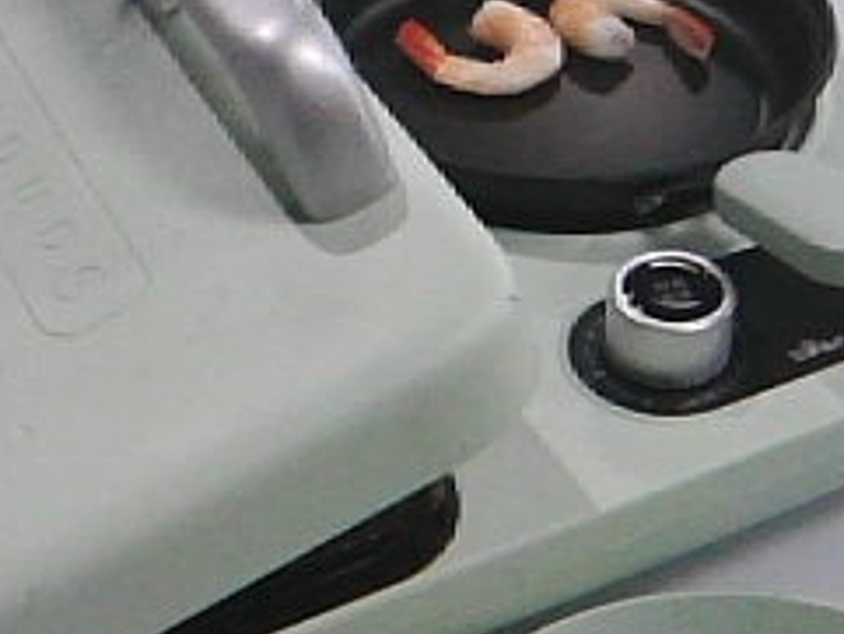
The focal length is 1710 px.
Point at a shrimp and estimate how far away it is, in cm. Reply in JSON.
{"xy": [593, 19], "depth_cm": 54.4}
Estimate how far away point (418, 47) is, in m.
0.54
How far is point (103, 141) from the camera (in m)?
0.40
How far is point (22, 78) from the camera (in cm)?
42.3
